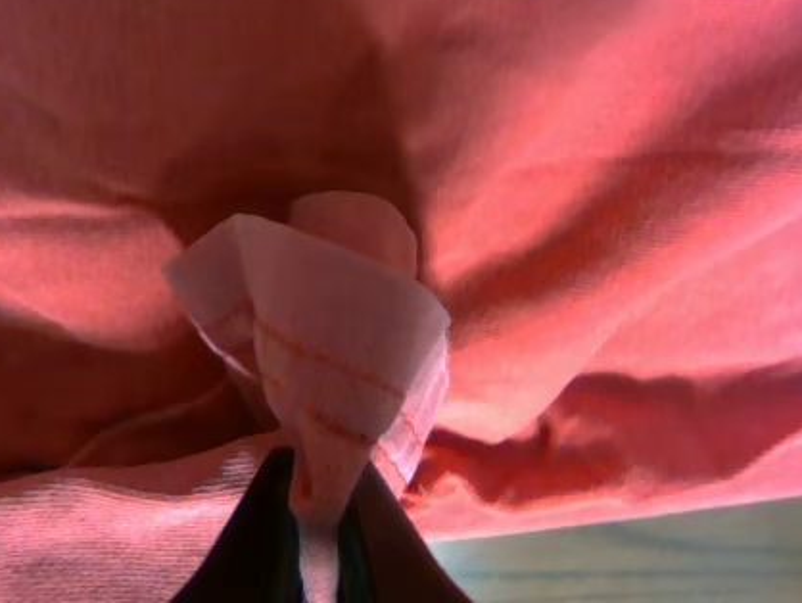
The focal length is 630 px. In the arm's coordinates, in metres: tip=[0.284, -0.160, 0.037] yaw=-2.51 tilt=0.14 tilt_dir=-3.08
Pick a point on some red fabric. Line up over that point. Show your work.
Red fabric: pixel (14, 91)
Where the gripper would land: (292, 320)
Error right in the picture ≈ -0.047 m
Error up in the picture ≈ 0.048 m
Picture right, in the arm's axes = (cos(yaw), sin(yaw)) = (cos(-2.51), sin(-2.51)) = (-0.807, -0.590)
Picture up, in the arm's axes = (-sin(yaw), cos(yaw)) = (0.590, -0.807)
Move = error right * picture right + error up * picture up = -0.047 * (-0.807, -0.590) + 0.048 * (0.590, -0.807) = (0.066, -0.011) m
Goal = tip + move = (0.284, -0.160) + (0.066, -0.011) = (0.350, -0.171) m
Length of the move = sqrt(0.066^2 + (-0.011)^2) = 0.067 m
Lined up to begin with (within 0.02 m)? 0.067 >= 0.02, so no
